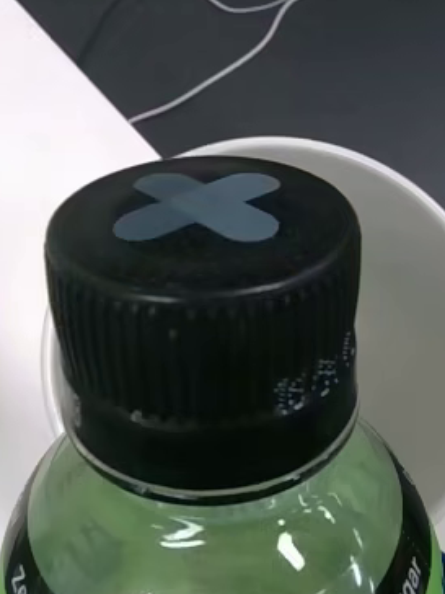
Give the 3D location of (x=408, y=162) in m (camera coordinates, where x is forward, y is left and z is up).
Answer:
(1.379, -0.396, 0.285)

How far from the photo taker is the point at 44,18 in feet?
5.179

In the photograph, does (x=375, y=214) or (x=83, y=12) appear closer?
(x=375, y=214)

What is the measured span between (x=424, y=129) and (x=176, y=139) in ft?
1.769

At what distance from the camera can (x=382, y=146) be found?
1.396m

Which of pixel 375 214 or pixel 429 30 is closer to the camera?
pixel 375 214

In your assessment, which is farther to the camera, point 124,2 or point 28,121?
point 124,2

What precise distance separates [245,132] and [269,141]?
3.738 feet

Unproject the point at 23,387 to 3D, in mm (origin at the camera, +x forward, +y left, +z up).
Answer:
(521, 162, -74)

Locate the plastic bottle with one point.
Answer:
(217, 591)

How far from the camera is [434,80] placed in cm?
145.1

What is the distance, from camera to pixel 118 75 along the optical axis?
59.20 inches

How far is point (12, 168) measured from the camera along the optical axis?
1.930ft

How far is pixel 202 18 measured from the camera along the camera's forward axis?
1553 mm

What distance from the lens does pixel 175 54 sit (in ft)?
4.976

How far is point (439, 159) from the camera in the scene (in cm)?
137.7

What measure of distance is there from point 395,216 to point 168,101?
1223mm

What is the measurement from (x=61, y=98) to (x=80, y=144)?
5.4cm
